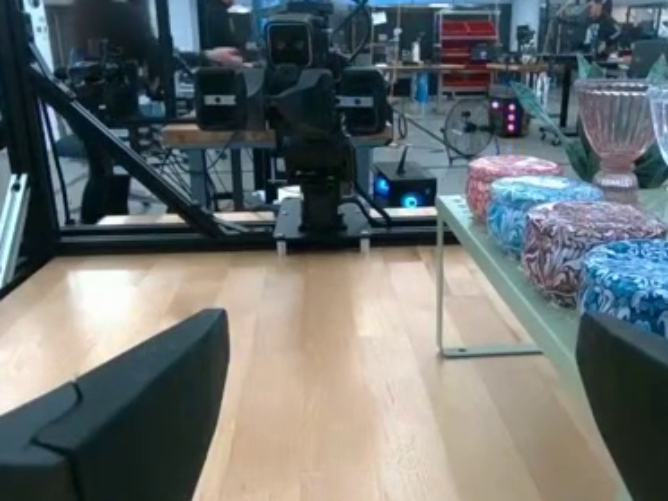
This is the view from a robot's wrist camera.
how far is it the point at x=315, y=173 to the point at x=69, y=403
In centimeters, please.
66.9 cm.
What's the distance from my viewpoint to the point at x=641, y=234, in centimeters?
23.3 cm.
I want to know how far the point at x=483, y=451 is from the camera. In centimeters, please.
37.0 cm.
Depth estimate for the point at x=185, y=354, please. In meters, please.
0.087 m.
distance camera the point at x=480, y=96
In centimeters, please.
398.4 cm.
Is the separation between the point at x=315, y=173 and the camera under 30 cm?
No.
